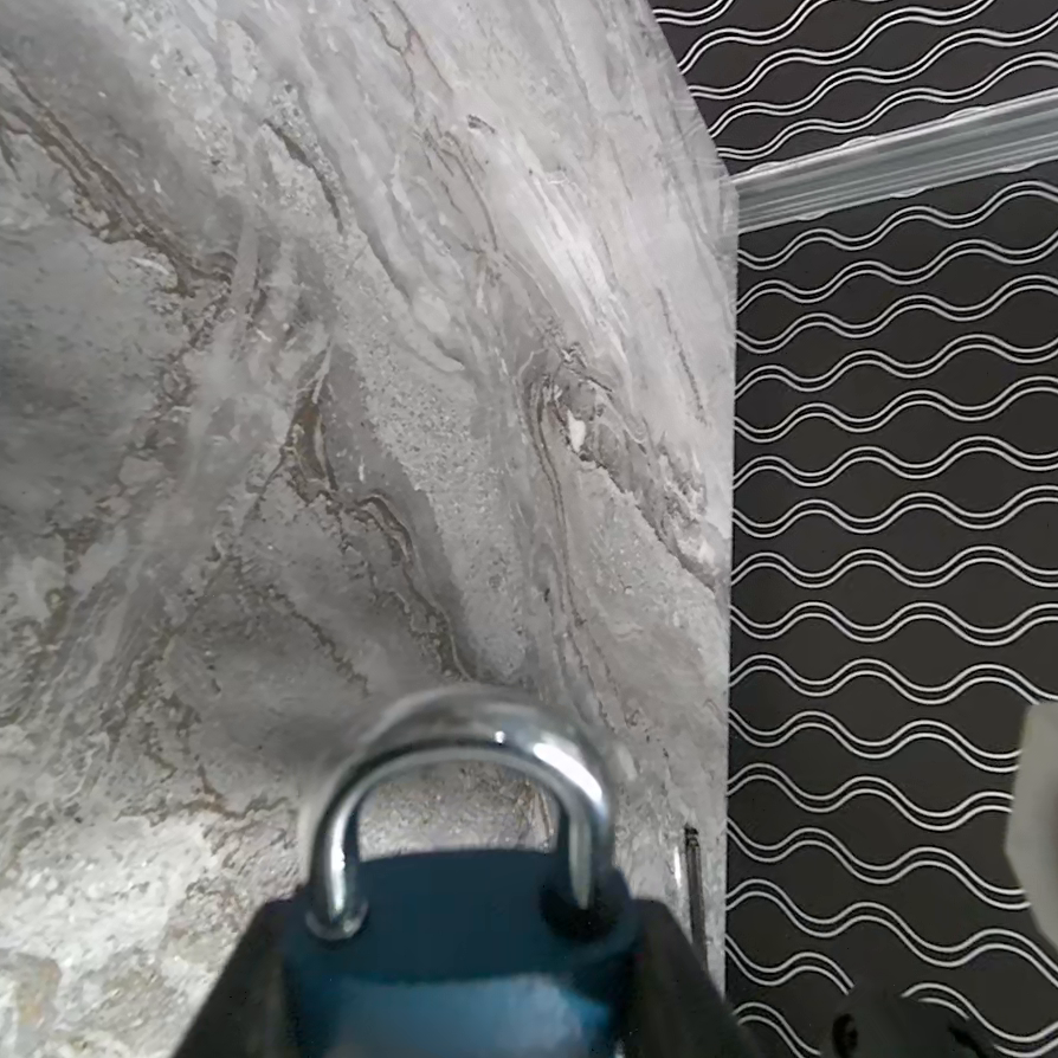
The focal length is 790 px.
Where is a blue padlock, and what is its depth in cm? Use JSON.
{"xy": [457, 995], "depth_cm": 7.9}
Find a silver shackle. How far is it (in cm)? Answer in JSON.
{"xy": [433, 734], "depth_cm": 7.5}
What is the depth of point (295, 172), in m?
0.248
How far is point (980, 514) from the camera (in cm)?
60.2
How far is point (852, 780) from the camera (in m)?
0.603
